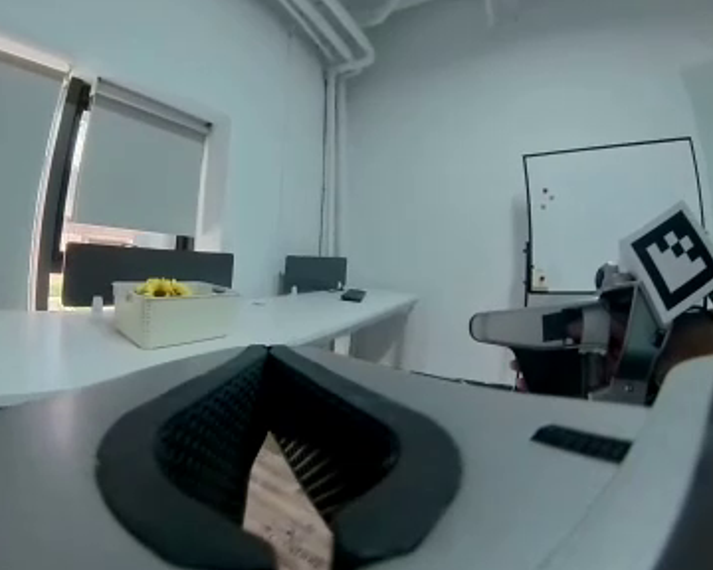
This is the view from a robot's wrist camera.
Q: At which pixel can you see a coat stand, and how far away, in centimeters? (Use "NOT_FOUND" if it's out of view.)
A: NOT_FOUND
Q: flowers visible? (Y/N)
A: Y
